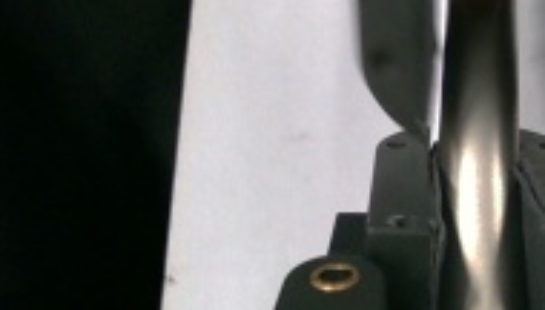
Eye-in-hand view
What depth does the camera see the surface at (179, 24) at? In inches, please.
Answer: 10.7 inches, roughly.
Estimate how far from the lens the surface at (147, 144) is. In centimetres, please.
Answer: About 26.1 centimetres from the camera.
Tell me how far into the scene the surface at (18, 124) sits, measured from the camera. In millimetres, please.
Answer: It's roughly 253 millimetres from the lens.
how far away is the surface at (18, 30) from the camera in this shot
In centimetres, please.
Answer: 27.3 centimetres.
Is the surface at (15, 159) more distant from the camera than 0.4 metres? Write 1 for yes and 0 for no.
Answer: 0
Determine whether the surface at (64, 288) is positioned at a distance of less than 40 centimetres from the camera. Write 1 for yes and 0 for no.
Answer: 1
